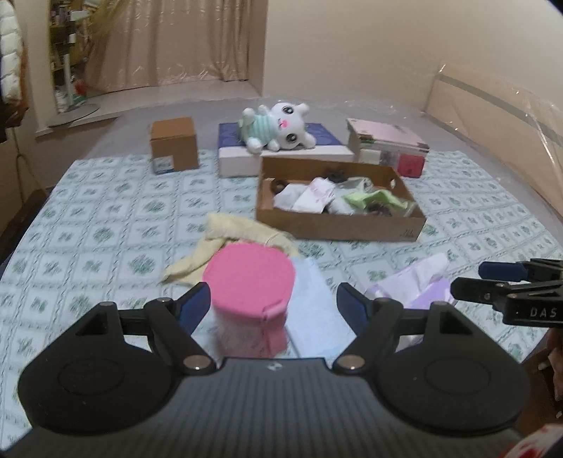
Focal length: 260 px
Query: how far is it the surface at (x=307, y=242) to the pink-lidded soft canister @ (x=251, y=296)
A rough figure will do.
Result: 267 millimeters
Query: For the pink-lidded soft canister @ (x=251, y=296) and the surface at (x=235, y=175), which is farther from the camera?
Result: the surface at (x=235, y=175)
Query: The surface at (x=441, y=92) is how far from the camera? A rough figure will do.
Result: 1406 millimeters
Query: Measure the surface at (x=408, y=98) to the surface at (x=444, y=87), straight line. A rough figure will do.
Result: 298 millimeters
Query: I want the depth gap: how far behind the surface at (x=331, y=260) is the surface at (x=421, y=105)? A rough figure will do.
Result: 1113 millimeters
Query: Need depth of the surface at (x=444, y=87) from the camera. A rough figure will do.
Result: 1365 millimeters
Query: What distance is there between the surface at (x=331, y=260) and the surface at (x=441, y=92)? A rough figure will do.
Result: 1744 millimeters
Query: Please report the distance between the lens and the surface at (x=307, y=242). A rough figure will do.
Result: 485 millimeters
